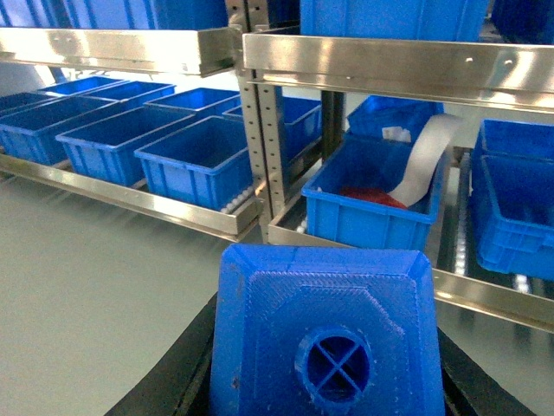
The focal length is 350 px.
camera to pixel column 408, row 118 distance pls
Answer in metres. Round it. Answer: 1.28 m
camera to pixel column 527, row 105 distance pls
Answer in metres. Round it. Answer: 0.60 m
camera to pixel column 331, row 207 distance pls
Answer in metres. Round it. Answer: 0.97 m
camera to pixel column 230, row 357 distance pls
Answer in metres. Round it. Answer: 0.07 m
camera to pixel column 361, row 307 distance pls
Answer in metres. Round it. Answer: 0.07 m
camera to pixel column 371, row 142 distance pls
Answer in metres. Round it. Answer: 1.32 m
